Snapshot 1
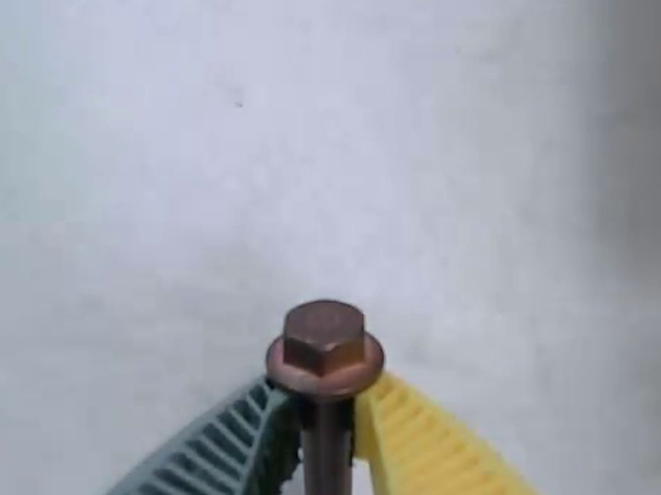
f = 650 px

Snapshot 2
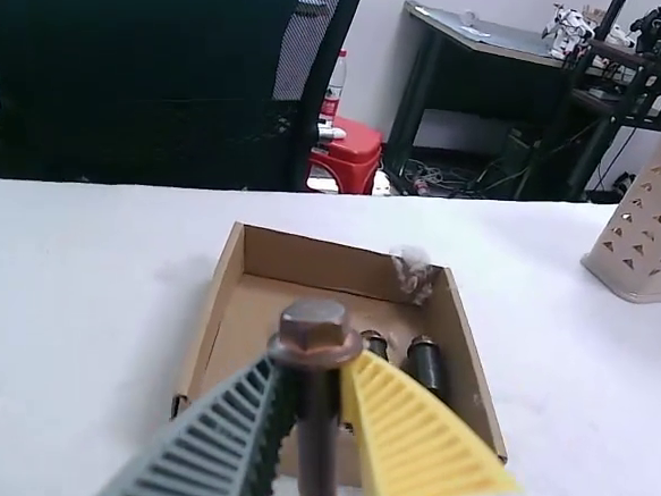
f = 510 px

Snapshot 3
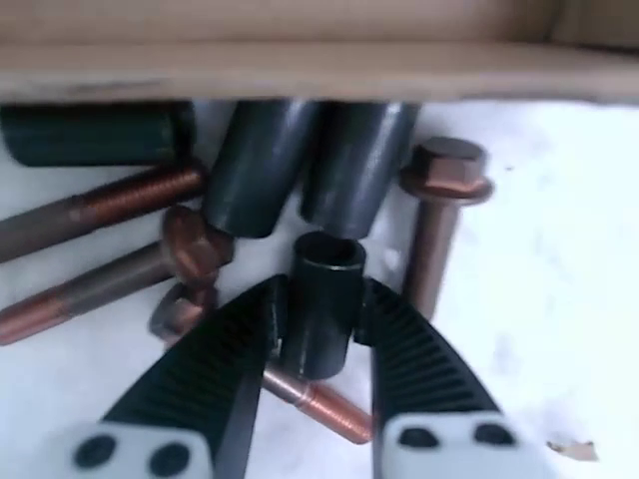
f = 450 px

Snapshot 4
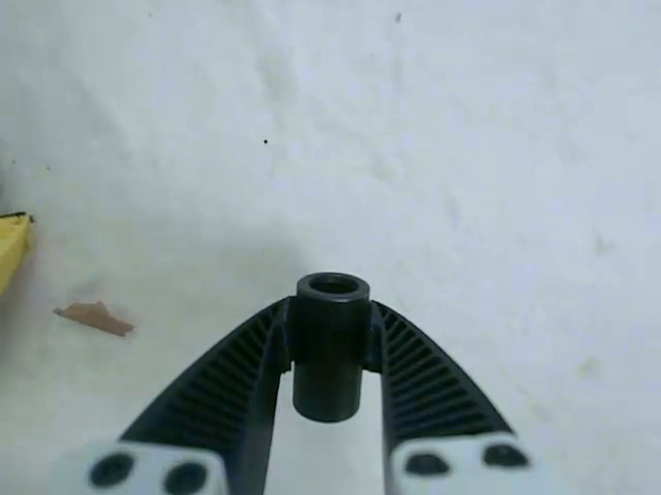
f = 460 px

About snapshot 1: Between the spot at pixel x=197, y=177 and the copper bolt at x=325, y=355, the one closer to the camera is the copper bolt at x=325, y=355.
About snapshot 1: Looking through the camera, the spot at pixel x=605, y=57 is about 15.7 cm away.
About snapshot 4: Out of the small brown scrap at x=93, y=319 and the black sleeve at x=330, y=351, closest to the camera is the black sleeve.
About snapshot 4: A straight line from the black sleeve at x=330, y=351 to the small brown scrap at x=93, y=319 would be 8.9 cm long.
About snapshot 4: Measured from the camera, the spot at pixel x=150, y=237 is 15.5 cm away.
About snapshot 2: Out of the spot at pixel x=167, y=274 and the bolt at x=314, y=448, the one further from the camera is the spot at pixel x=167, y=274.
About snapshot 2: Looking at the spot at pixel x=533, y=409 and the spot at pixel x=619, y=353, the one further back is the spot at pixel x=619, y=353.
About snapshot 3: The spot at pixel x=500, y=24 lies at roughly 9.2 cm from the camera.
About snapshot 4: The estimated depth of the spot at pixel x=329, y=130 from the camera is 15.2 cm.
